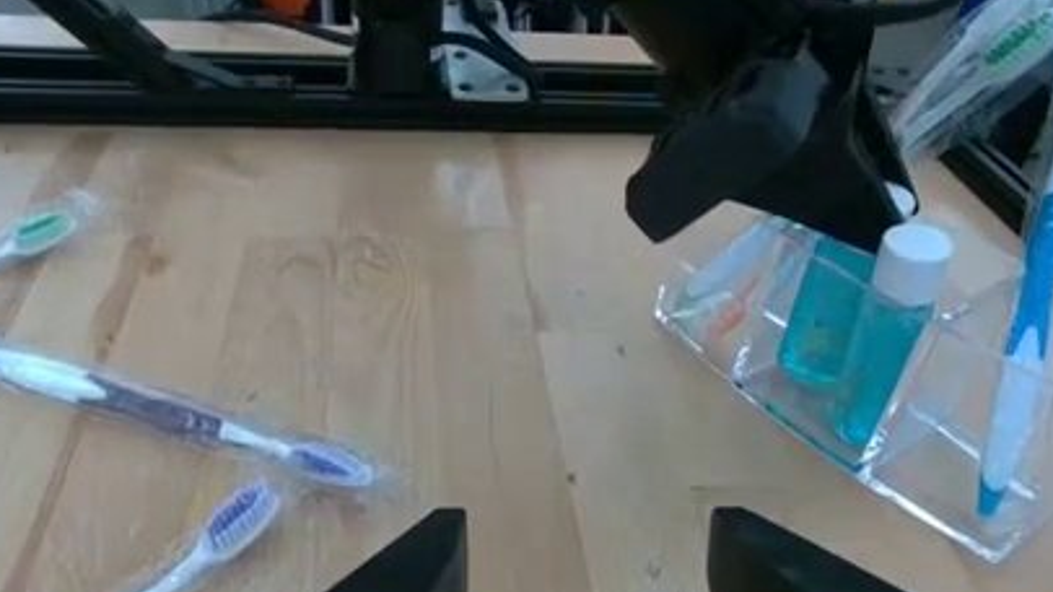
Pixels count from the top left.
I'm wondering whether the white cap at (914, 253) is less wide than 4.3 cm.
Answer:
yes
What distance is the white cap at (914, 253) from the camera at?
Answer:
282 mm
